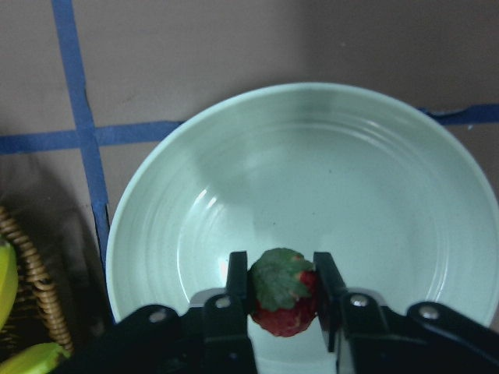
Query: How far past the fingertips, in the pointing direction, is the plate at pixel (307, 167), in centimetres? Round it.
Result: 4
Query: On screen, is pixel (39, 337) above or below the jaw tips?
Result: below
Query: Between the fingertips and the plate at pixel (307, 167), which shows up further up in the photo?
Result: the plate at pixel (307, 167)
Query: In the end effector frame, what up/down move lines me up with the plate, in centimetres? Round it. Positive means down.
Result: -4
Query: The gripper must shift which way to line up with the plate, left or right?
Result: right
